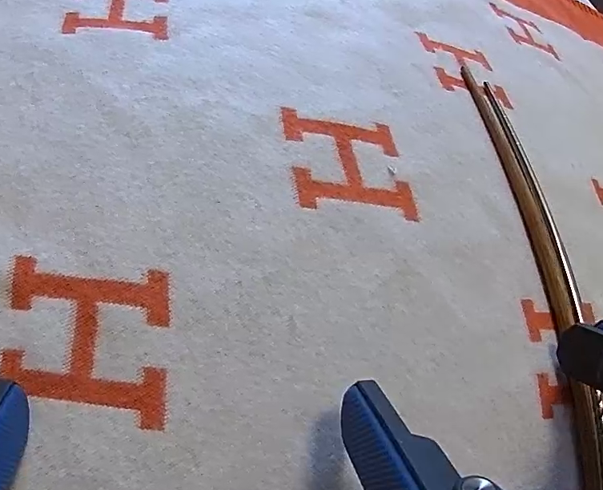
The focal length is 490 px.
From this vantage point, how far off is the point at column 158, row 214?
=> 5.7 inches
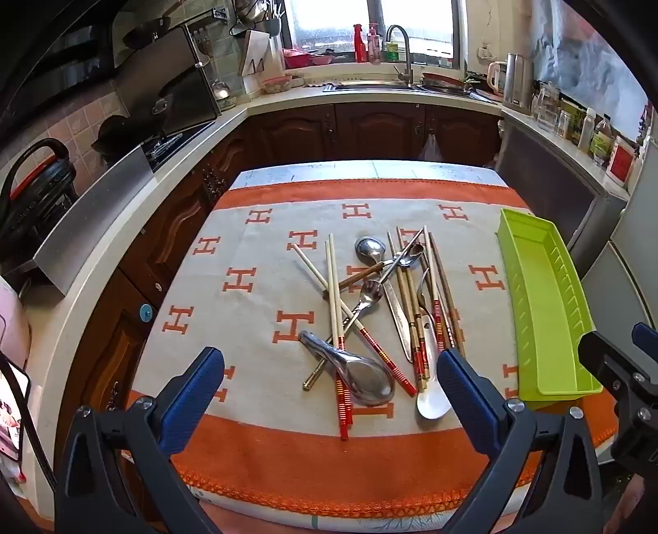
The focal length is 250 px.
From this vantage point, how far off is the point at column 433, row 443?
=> 7.4 inches
